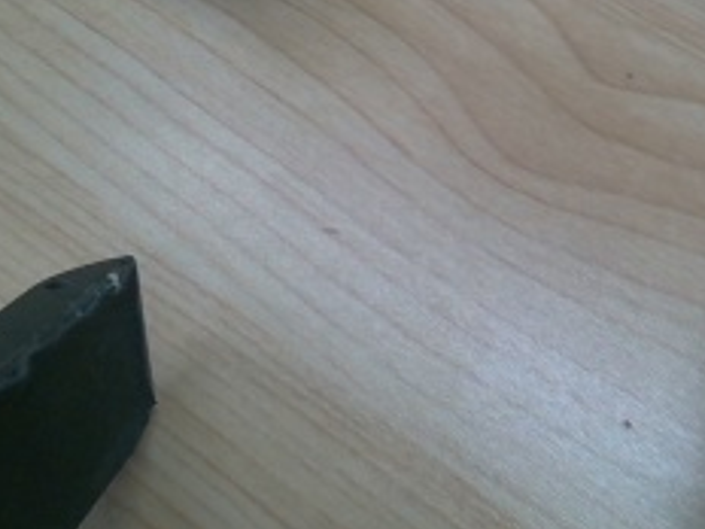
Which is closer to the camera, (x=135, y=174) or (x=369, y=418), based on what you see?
(x=369, y=418)

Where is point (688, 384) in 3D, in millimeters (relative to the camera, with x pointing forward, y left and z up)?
(95, -50, -18)

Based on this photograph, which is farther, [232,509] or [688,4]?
[688,4]

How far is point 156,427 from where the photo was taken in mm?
100

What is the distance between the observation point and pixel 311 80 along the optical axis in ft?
0.405

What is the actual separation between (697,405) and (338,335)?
5.4 centimetres

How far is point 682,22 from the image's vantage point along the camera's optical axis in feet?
0.400

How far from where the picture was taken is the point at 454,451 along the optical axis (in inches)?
3.72

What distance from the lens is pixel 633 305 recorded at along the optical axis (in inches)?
3.95

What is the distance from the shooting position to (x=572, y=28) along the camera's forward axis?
12.3 centimetres

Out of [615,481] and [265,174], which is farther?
[265,174]

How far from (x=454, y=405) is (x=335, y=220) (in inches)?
1.42

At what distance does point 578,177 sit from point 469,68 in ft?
0.098

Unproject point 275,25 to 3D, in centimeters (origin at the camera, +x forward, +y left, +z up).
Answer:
(13.0, 1.5, 4.7)

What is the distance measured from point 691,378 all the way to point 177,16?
0.376ft

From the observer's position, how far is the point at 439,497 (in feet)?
0.303

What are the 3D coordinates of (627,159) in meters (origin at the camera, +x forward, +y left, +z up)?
(0.111, -0.048, 0.018)

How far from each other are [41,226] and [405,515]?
7.6cm

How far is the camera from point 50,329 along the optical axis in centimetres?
6.9

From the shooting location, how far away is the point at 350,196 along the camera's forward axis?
113mm
